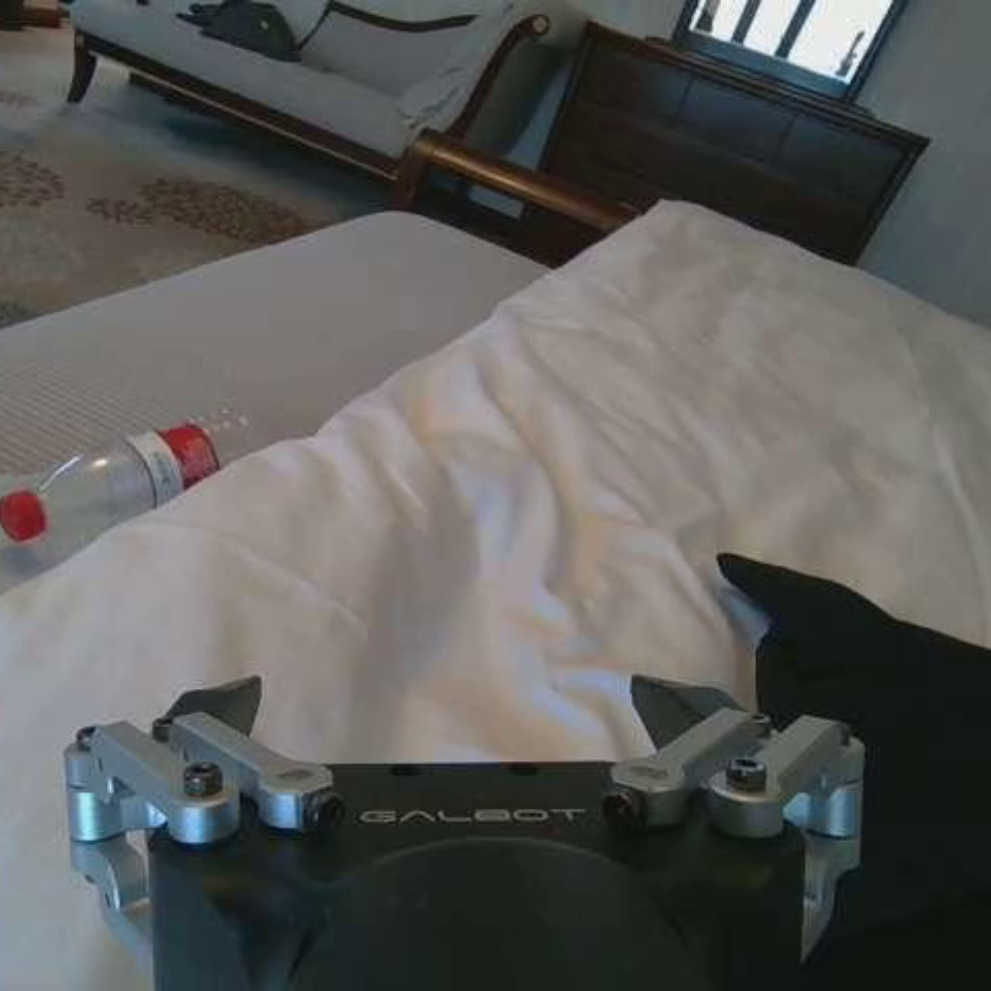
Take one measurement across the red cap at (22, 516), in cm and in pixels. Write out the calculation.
Physical span: about 3.3 cm
Edges: (10, 492), (34, 538)
Span in the image = sqrt((34 - 10)^2 + (538 - 492)^2) = 52 px
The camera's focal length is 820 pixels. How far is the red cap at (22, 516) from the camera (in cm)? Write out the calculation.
Depth = focal length * physical span / span in the image = 820 * 3.3 / 52 = 52.0 cm
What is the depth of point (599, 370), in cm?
62.8
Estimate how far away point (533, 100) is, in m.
2.835
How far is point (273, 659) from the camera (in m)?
0.276
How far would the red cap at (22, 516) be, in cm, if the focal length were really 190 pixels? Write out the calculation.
Depth = focal length * physical span / span in the image = 190 * 3.3 / 52 = 12.1 cm
